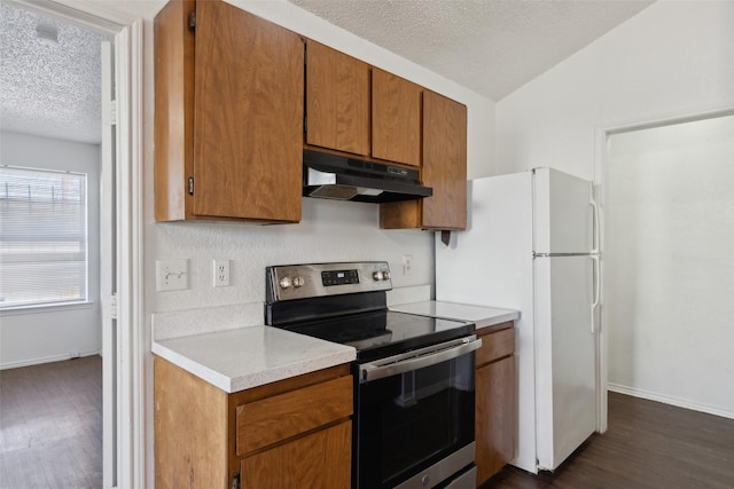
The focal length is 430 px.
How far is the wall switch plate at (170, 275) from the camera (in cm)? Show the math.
Endpoints: (155, 275), (188, 275)
Actual size ≈ 12.7 cm
Size in the image = 188 - 155 = 33 px
Distance from the camera = focal length × actual size / size in the image = 430 × 12.7 / 33 = 165.5 cm
